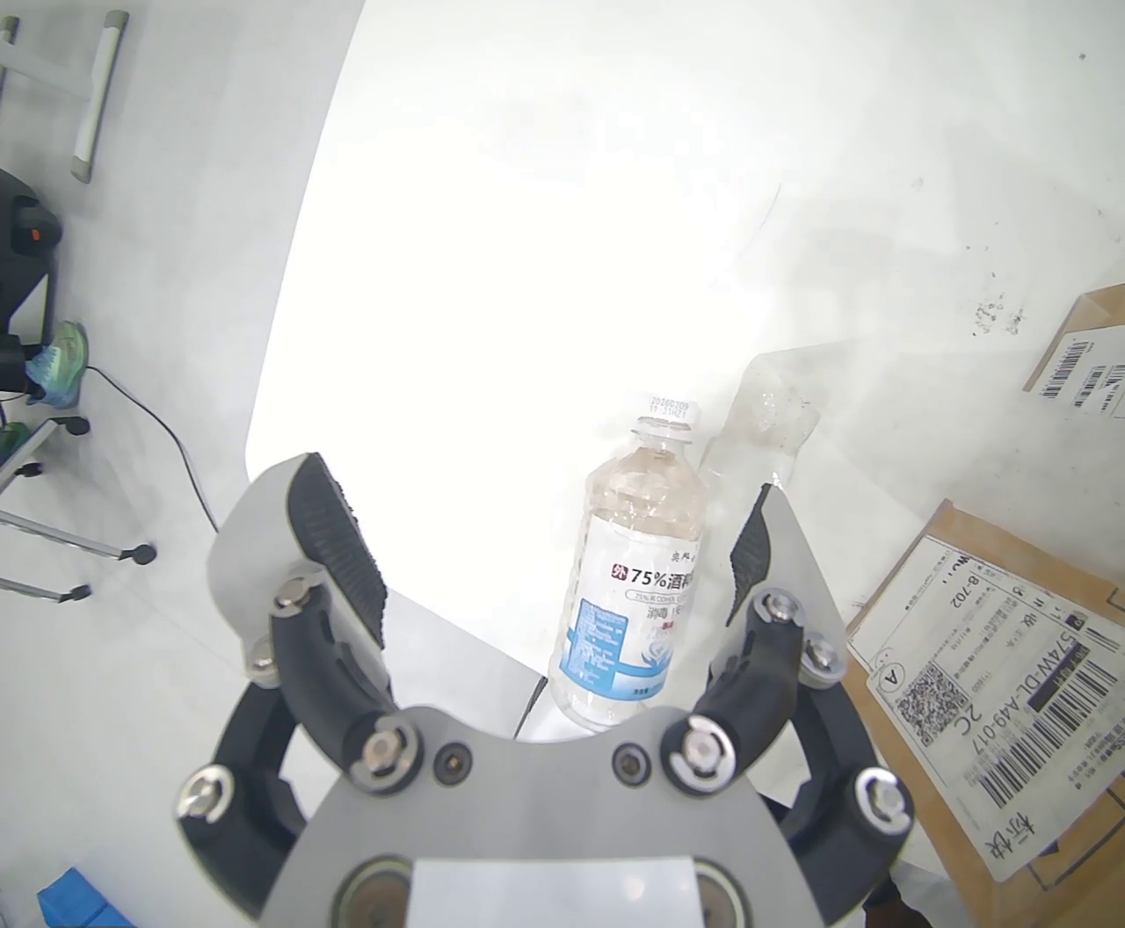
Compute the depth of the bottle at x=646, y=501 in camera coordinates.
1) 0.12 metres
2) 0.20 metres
2
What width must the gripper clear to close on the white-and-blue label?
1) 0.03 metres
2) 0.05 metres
2
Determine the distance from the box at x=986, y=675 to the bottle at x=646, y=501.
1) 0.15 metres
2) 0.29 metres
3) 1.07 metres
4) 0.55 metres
1
